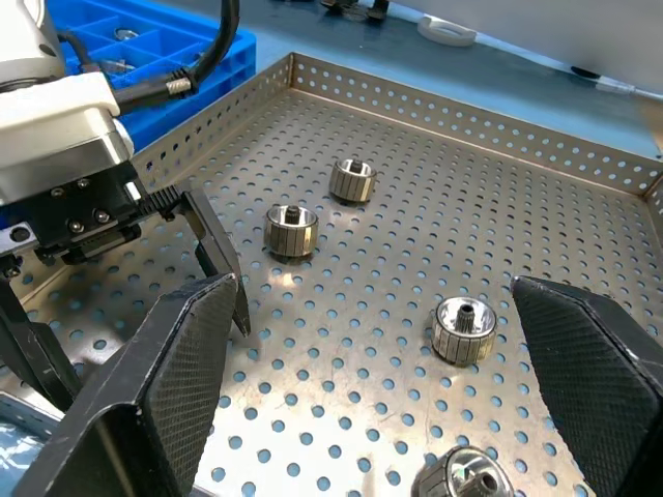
**How much is the width of the metal roller seen at x=291, y=225? Answer in m. No need to be exact. Tell me briefly.**
The metal roller seen at x=291, y=225: about 0.03 meters.

